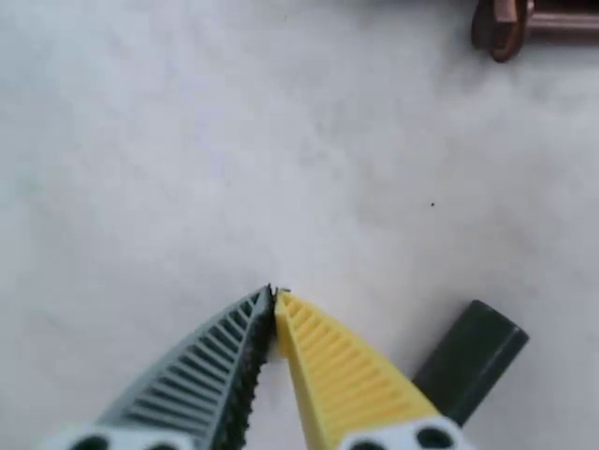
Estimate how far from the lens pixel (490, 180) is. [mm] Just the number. 133
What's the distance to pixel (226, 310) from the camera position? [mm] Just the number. 115
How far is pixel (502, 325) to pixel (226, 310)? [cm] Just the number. 7.6
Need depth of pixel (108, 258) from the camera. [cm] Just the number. 12.9
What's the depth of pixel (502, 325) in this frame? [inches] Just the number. 4.6
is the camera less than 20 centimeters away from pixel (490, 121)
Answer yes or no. Yes.
